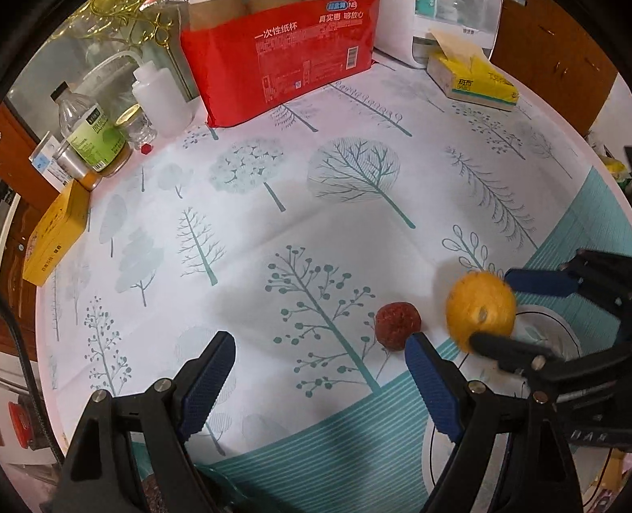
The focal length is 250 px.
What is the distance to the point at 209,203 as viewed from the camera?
22.7 cm

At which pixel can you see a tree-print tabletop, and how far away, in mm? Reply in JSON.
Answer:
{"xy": [278, 238], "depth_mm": 202}

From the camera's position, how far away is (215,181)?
23.9cm

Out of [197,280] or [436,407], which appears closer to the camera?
[436,407]

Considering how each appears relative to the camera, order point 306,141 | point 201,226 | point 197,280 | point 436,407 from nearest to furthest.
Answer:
point 436,407 → point 197,280 → point 201,226 → point 306,141

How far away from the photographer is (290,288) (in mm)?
183

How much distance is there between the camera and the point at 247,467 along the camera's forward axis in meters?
0.13

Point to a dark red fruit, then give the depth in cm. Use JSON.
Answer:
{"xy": [397, 327], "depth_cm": 14.0}

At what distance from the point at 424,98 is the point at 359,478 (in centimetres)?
43.1

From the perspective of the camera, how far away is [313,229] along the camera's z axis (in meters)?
0.20

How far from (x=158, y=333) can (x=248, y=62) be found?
285 mm

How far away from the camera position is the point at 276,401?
15.0 cm

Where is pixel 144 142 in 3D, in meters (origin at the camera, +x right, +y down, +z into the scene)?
(-0.271, -0.186, 0.293)

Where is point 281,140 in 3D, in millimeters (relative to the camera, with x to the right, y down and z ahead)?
(-38, -129, 253)

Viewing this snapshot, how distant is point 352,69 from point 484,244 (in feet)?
1.04

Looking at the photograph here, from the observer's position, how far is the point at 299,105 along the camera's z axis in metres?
0.28

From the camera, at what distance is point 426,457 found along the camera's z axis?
12.0 centimetres

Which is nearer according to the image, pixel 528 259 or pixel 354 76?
pixel 528 259

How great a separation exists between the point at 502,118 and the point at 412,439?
0.43 meters
